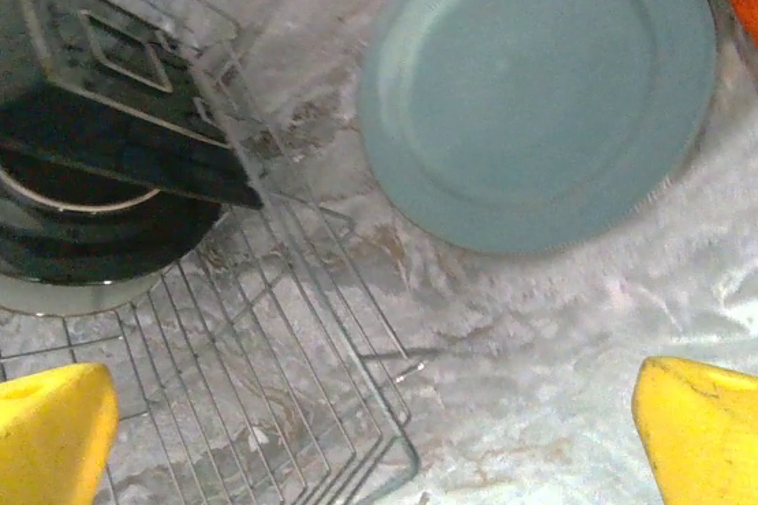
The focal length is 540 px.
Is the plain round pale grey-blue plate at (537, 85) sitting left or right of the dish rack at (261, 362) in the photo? right
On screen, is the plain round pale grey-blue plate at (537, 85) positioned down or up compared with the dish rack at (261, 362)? up
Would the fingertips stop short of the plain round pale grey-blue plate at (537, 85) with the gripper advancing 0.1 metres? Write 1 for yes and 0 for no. 1
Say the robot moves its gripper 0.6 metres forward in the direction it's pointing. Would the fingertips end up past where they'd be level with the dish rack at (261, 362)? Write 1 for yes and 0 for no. 1
